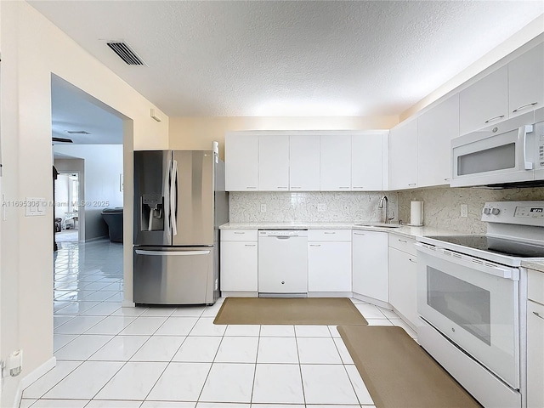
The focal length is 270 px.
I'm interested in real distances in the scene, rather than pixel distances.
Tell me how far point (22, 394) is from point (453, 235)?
3220 mm

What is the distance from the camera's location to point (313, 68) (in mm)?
2621

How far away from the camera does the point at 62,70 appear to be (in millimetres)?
2064

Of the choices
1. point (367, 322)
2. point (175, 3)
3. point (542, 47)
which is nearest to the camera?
point (542, 47)

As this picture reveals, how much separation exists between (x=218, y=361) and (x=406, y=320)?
5.97ft

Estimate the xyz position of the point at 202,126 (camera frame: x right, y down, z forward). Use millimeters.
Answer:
(-1052, -1181, 4117)

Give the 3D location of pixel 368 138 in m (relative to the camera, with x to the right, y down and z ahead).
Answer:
(1.31, -0.88, 3.68)

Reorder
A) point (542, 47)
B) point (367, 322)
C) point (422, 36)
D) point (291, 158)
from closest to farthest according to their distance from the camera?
point (542, 47) → point (422, 36) → point (367, 322) → point (291, 158)

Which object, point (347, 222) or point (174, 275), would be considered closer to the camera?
point (174, 275)

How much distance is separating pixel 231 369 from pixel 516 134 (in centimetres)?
237

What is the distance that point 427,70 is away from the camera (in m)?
2.65

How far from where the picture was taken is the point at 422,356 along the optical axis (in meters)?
2.09

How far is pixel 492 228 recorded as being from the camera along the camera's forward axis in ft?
7.19

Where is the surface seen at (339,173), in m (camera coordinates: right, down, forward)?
(0.93, -0.41, 3.71)

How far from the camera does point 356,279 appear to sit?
3338mm

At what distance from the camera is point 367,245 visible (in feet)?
10.5

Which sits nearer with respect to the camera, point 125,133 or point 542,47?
point 542,47

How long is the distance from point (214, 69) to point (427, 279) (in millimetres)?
2646

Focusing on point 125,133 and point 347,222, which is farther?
point 347,222

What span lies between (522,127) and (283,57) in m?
1.81

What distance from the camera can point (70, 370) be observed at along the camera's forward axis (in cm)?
194

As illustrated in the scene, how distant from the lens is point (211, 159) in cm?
308

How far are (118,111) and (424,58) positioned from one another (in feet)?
9.87
